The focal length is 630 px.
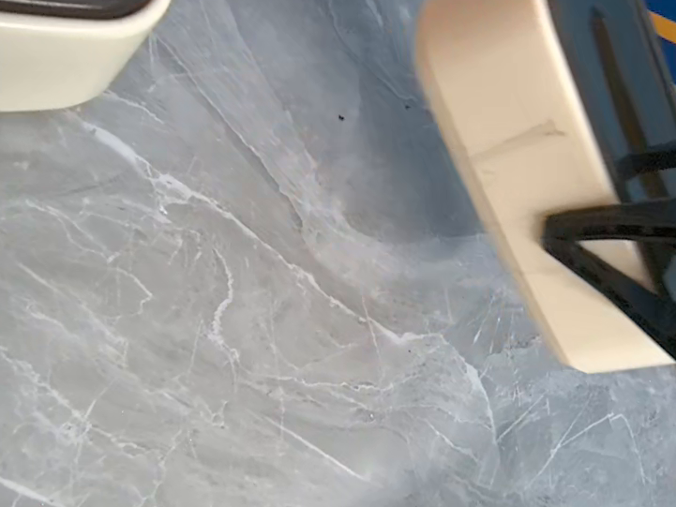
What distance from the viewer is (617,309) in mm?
249

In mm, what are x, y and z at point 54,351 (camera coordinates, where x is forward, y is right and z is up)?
(258, -105, -36)

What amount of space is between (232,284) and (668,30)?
64.9 centimetres

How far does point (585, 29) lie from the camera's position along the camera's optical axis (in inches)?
10.36

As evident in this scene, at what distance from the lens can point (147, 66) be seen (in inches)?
12.30

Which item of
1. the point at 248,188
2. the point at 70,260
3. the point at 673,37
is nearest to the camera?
the point at 70,260

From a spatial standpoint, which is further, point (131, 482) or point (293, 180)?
point (293, 180)

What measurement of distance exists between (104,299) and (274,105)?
13.5 cm

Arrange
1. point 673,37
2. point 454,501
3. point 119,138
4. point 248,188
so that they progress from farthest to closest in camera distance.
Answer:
point 673,37 → point 454,501 → point 248,188 → point 119,138

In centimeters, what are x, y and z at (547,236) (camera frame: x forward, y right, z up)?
(26.2, 9.1, 0.7)

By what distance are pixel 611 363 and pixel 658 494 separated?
0.31m

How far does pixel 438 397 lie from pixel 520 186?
0.511ft

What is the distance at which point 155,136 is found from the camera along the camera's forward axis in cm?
30.5

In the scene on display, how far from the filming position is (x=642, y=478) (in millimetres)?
498

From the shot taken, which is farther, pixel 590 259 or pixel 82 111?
pixel 82 111

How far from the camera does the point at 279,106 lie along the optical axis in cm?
35.4

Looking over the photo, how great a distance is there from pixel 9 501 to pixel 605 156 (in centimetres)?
24.9

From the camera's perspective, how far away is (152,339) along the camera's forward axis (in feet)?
0.92

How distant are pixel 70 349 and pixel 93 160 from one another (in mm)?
75

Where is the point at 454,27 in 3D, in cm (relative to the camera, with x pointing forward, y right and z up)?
(25.9, 4.9, 8.6)

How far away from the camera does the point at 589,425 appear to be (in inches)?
18.35

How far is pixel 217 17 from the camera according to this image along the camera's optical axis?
13.48 inches

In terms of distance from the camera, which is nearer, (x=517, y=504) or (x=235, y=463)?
(x=235, y=463)
